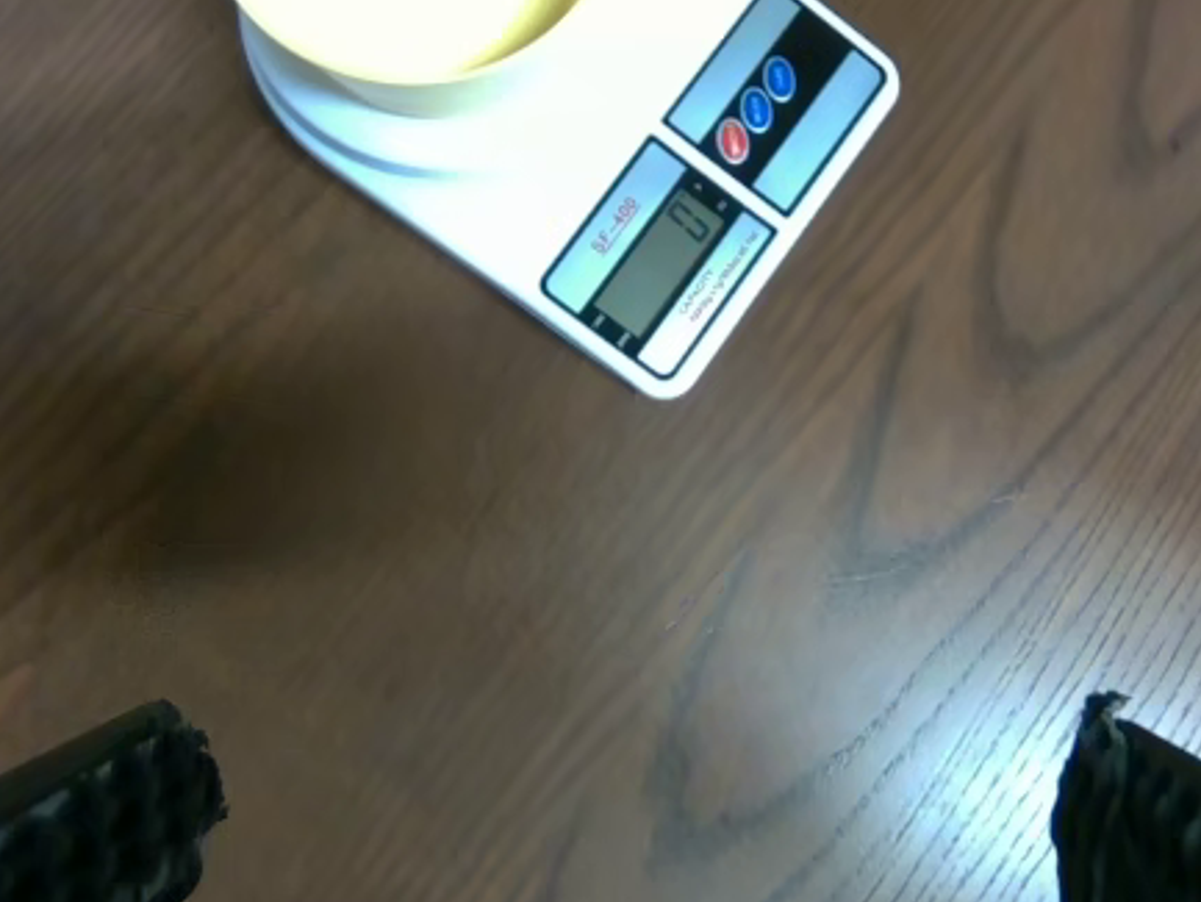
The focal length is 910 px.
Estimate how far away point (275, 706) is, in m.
0.304
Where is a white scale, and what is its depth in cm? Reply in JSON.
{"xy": [619, 187], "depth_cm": 30.8}
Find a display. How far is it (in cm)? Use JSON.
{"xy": [680, 237], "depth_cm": 31.0}
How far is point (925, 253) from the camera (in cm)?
33.1
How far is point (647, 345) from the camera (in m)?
0.307
